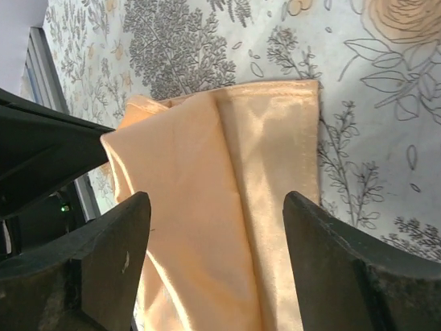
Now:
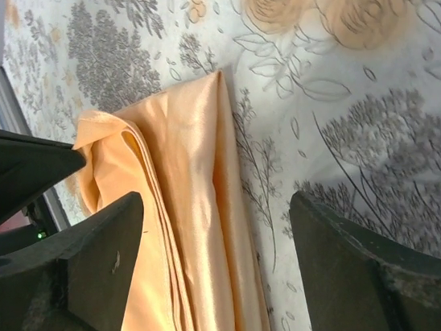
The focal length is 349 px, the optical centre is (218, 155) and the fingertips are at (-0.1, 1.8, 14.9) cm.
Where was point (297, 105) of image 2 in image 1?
[420, 131]
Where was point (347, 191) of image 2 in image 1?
out of view
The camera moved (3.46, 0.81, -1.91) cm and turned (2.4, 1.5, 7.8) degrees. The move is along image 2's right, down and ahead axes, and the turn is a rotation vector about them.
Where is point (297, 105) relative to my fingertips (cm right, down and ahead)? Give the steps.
Same point in image 1: (420, 131)
Lens distortion: small
With the camera's turn undone = (420, 131) rotated by (-2.4, -1.5, -7.8) degrees = (403, 120)
Disparity in x = 403 - 297 = 106 px
Pixels from centre = 403 - 218 = 185 px
Depth = (focal length * move right - pixels from centre * move ahead) / disparity = (349 * 3.46 - 185 * (-1.91)) / 106 = (1207.54 - (-353.35)) / 106 = 1560.89 / 106 = 14.7 cm
Right of the camera = (x - centre x) * depth / focal length = (297 - 218) * 14.7 / 349 = 3.3 cm
Down from the camera = (y - centre y) * depth / focal length = (105 - 155) * 14.7 / 349 = -2.1 cm
Offset = (right, down, depth) - fingertips = (3.3, -2.1, 14.7) - (-0.1, 1.8, 14.9) = (3.4, -3.9, -0.2) cm
Would the fingertips close on that exact spot? no
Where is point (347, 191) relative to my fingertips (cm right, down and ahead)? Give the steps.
Same point in image 1: out of view, so can't triangulate
Depth ~ 13.4 cm
Right of the camera = (x - centre x) * depth / focal length = (347 - 218) * 13.4 / 349 = 5.0 cm
Down from the camera = (y - centre y) * depth / focal length = (191 - 155) * 13.4 / 349 = 1.4 cm
Offset = (right, down, depth) - fingertips = (5.0, 1.4, 13.4) - (-0.1, 1.8, 14.9) = (5.1, -0.4, -1.5) cm
Would the fingertips close on that exact spot? no
